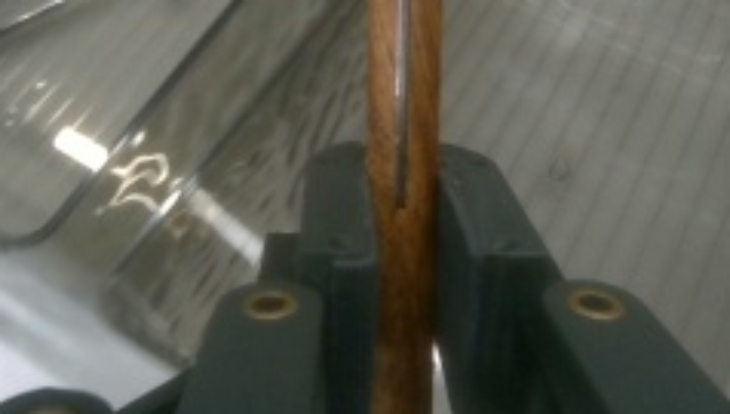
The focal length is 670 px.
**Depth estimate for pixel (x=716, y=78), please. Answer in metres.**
about 0.269 m

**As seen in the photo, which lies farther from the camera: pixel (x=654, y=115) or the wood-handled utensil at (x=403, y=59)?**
pixel (x=654, y=115)

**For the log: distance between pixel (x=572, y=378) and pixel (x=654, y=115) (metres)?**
about 0.223 m

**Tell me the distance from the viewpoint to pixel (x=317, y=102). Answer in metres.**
about 0.207 m

